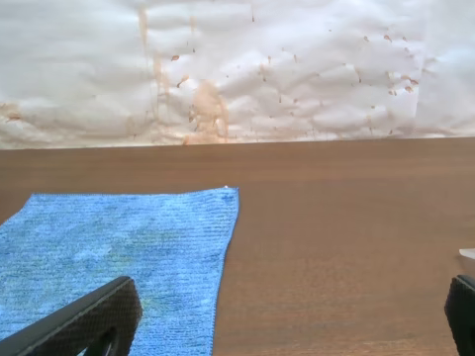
gripper has to go right for the cloth near (79, 238)?

no

Looking down the gripper's axis, how far ahead of the tips is the cloth near (79, 238), in centimetres? Tell me briefly.

The approach depth from the fingertips to the cloth near (79, 238) is about 21.8 cm.

